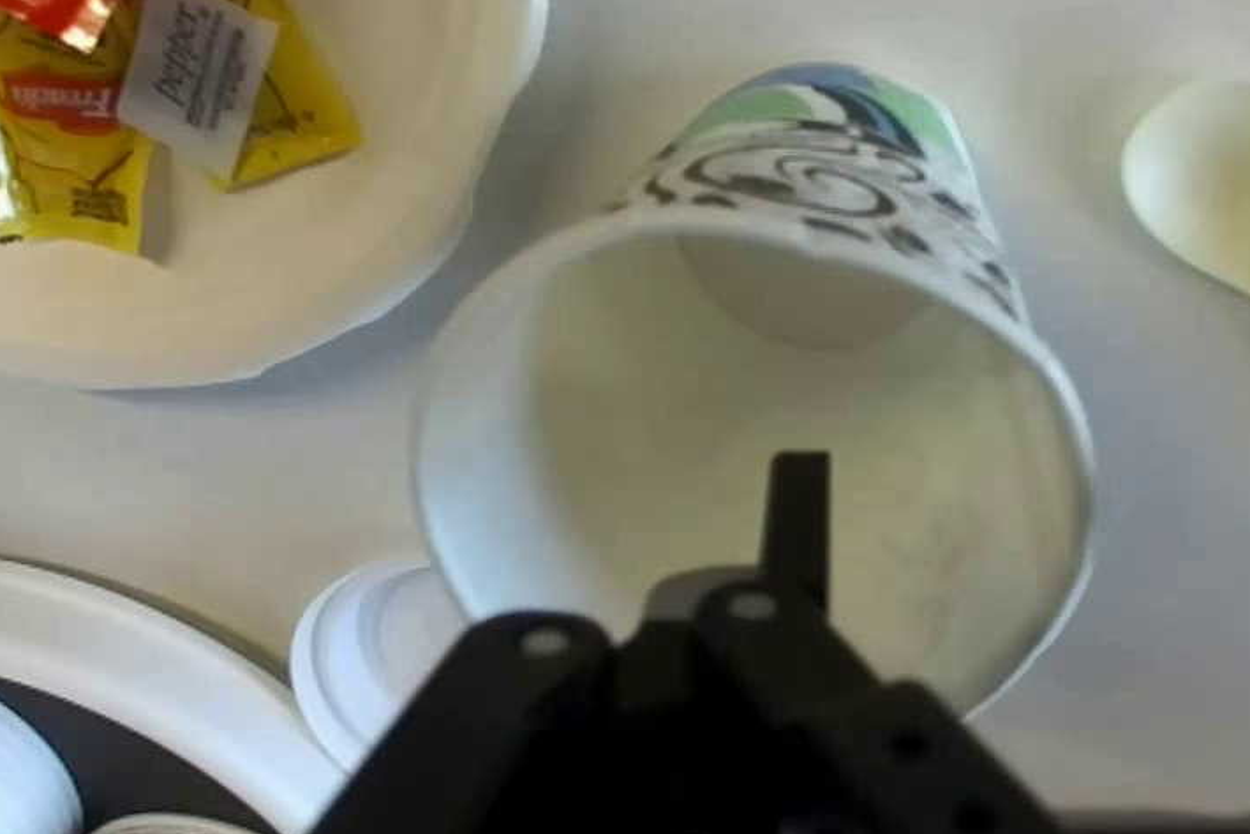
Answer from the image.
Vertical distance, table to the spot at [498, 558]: 11 cm
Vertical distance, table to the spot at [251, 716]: 2 cm
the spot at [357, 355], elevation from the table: 0 cm
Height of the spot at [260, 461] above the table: 0 cm
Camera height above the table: 24 cm
